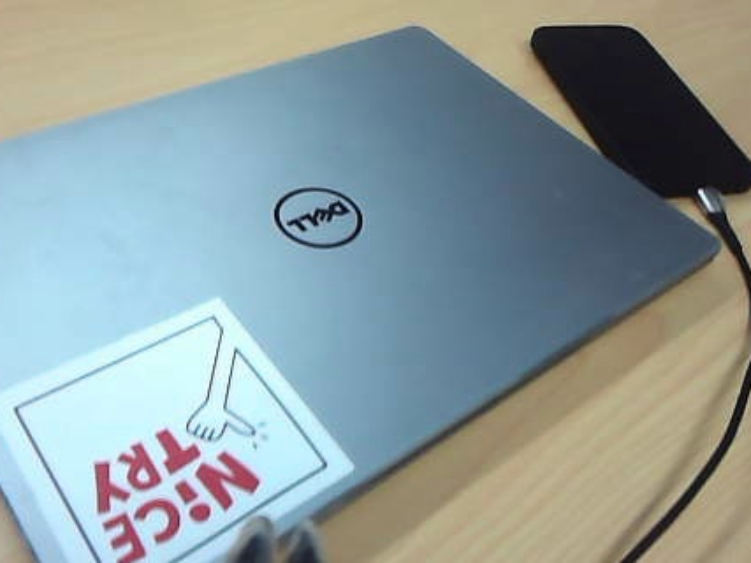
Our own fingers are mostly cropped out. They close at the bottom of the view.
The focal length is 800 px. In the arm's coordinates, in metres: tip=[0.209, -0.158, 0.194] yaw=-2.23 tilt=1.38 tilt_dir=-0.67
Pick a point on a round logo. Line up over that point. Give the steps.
Round logo: pixel (315, 217)
Spot straight below the gripper: below the image
Offset right in the image ≈ 0.001 m
Offset up in the image ≈ 0.234 m
Image right, in the arm's axes = (cos(yaw), sin(yaw)) = (cos(-2.23), sin(-2.23)) = (-0.612, -0.790)
Image up, in the arm's axes = (-sin(yaw), cos(yaw)) = (0.790, -0.612)
Move = offset right × image right + offset up × image up = 0.001 × (-0.612, -0.790) + 0.234 × (0.790, -0.612) = (0.184, -0.144) m
New position = tip + move = (0.209, -0.158) + (0.184, -0.144) = (0.393, -0.302) m
Length of the move = √(0.184² + (-0.144)²) = 0.234 m
Already lined up (within 0.02 m)? 0.234 ≥ 0.02, so no
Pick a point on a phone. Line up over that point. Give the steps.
Phone: pixel (648, 124)
Spot straight below the gripper: below the image
Offset right in the image ≈ 0.190 m
Offset up in the image ≈ 0.360 m
Image right, in the arm's axes = (cos(yaw), sin(yaw)) = (cos(-2.23), sin(-2.23)) = (-0.612, -0.790)
Image up, in the arm's axes = (-sin(yaw), cos(yaw)) = (0.790, -0.612)
Move = offset right × image right + offset up × image up = 0.190 × (-0.612, -0.790) + 0.360 × (0.790, -0.612) = (0.168, -0.370) m
New position = tip + move = (0.209, -0.158) + (0.168, -0.370) = (0.377, -0.528) m
Length of the move = √(0.168² + (-0.370)²) = 0.406 m
Already lined up (within 0.02 m)? 0.406 ≥ 0.02, so no
